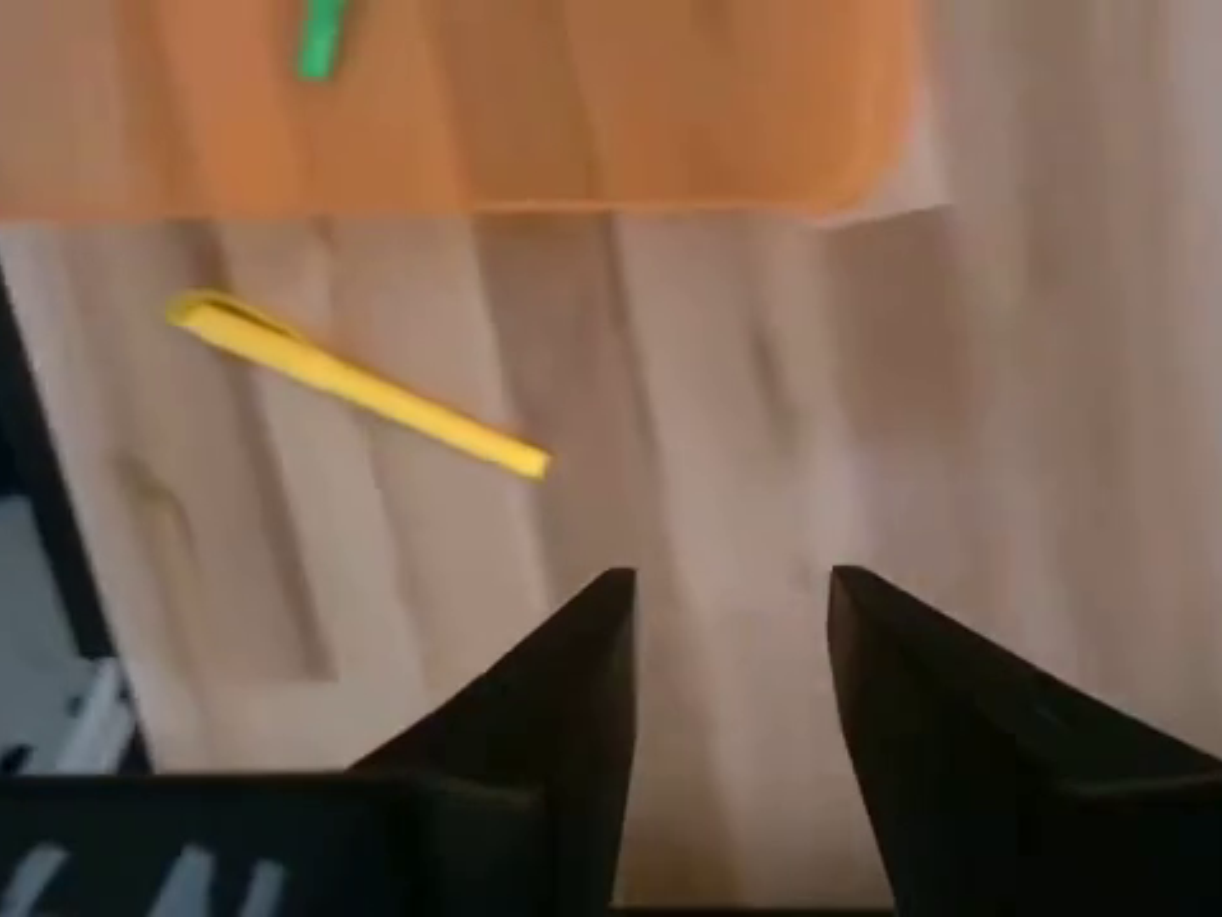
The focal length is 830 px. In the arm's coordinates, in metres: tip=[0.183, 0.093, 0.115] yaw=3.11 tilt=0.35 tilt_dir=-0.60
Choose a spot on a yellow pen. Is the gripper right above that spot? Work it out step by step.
Yellow pen: at (210, 314)
Going straight down, the gripper lands at: (842, 454)
Offset right in the image ≈ -0.200 m
Offset up in the image ≈ 0.037 m
Image right, in the arm's axes = (cos(yaw), sin(yaw)) = (cos(3.11), sin(3.11)) = (-1.000, 0.032)
Image up, in the arm's axes = (-sin(yaw), cos(yaw)) = (-0.032, -1.000)
Move = offset right × image right + offset up × image up = -0.200 × (-1.000, 0.032) + 0.037 × (-0.032, -1.000) = (0.199, -0.043) m
New position = tip + move = (0.183, 0.093) + (0.199, -0.043) = (0.382, 0.050) m
Distance to move = √(0.199² + (-0.043)²) = 0.204 m
Lined up (within 0.02 m)? 0.204 ≥ 0.02, so no
